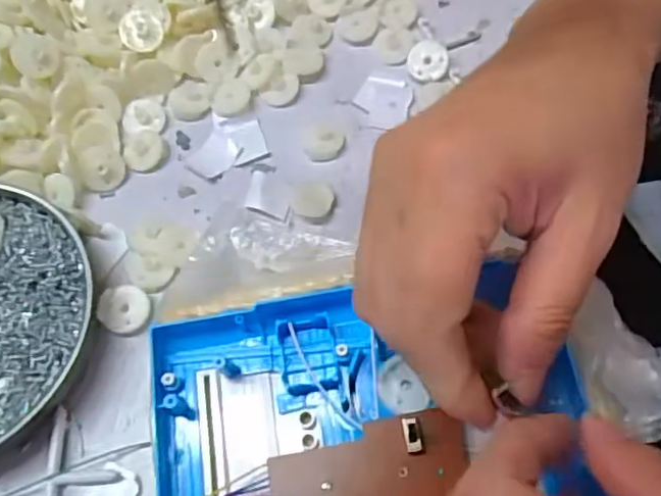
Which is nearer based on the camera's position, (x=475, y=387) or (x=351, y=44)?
(x=475, y=387)

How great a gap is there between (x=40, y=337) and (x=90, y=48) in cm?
16.2

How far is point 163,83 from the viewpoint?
0.359 meters

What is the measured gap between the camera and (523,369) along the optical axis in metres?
0.182

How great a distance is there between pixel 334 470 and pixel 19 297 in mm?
178

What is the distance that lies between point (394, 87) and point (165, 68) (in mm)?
128

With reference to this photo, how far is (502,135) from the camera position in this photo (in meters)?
0.163

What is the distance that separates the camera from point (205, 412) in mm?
255

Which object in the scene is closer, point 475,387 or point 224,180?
point 475,387

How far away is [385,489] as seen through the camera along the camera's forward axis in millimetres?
232

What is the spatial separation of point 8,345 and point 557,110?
0.871 ft

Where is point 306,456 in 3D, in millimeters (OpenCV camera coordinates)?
(-9, 79, 238)

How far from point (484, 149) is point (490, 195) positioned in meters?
0.012

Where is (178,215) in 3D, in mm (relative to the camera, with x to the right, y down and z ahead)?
(-79, -17, 329)

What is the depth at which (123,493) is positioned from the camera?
273mm

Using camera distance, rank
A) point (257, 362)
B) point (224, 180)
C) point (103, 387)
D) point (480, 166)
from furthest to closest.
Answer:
point (224, 180) → point (103, 387) → point (257, 362) → point (480, 166)

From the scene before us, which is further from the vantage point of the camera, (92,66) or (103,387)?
(92,66)

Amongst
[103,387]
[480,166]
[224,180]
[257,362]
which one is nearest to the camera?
[480,166]

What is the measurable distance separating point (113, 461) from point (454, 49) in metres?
0.277

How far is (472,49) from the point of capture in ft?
1.177

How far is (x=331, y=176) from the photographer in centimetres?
33.2

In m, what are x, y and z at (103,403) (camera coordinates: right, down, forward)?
(-0.104, 0.071, 0.293)

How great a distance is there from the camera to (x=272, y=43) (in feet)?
1.198
